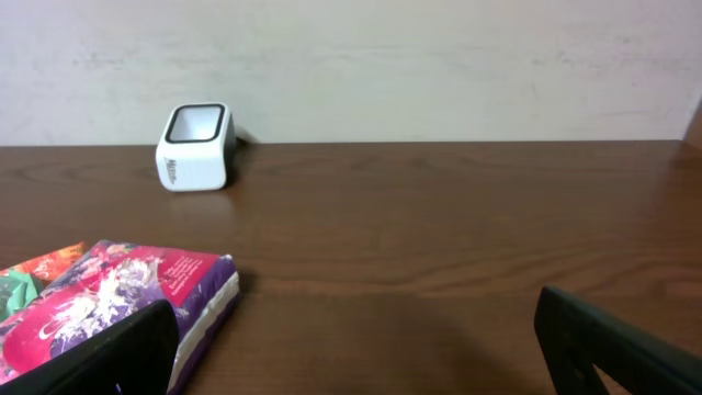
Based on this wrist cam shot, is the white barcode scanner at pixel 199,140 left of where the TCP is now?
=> Yes.
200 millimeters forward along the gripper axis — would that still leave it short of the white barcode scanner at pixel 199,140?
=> Yes.
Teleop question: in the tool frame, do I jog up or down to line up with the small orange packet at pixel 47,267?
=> Down.
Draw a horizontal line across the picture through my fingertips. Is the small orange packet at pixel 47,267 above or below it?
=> Above.
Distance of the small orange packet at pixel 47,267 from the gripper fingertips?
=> 343 millimeters.
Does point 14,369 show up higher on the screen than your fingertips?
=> No.
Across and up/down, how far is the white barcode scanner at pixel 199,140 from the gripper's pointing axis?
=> Left by 198 millimeters, down by 56 millimeters.
